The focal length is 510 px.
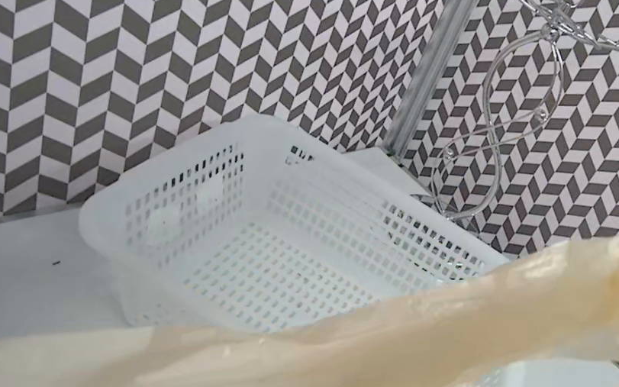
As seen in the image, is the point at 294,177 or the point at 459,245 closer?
the point at 459,245

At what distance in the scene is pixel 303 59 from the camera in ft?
2.15

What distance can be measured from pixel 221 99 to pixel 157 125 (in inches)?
2.91

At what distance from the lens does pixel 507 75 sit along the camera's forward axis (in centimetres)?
72.9

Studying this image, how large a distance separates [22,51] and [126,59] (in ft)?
0.26

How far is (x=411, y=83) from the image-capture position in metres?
0.84

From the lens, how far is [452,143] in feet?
2.68

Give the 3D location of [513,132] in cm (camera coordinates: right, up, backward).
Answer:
(31.6, 8.7, -73.9)

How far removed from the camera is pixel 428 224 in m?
0.57

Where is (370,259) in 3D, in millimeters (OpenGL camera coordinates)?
(81, -77, -630)

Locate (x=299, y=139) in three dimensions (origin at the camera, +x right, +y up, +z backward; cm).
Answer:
(-0.4, 5.6, -58.3)

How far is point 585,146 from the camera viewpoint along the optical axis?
0.66m

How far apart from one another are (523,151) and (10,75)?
24.37 inches

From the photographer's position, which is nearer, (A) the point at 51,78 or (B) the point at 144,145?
(A) the point at 51,78

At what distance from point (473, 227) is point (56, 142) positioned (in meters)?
0.59

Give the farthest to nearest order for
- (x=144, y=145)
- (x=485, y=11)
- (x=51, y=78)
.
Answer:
(x=485, y=11)
(x=144, y=145)
(x=51, y=78)

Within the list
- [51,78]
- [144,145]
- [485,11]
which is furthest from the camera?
[485,11]

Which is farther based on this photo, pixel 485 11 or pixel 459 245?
pixel 485 11

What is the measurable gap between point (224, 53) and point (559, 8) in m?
0.46

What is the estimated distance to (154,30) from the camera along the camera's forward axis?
0.51 m

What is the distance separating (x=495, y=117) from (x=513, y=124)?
1.23 inches

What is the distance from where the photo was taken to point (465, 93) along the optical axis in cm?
78.3

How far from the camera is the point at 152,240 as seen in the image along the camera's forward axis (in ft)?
1.68
